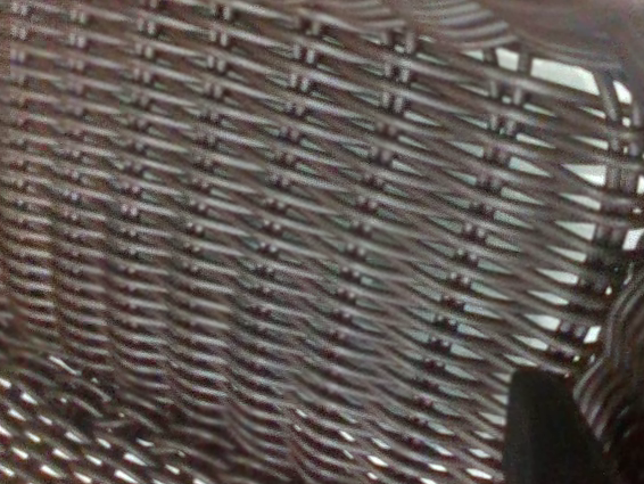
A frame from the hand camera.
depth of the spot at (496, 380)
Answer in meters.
Looks like 0.163 meters.

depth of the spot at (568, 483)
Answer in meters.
Looks like 0.088 meters.

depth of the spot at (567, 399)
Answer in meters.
Looks like 0.110 meters.

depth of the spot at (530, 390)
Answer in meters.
Looks like 0.113 meters.

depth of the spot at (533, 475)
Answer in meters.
Looks like 0.091 meters.

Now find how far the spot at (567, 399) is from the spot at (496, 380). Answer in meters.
Approximately 0.053 meters.

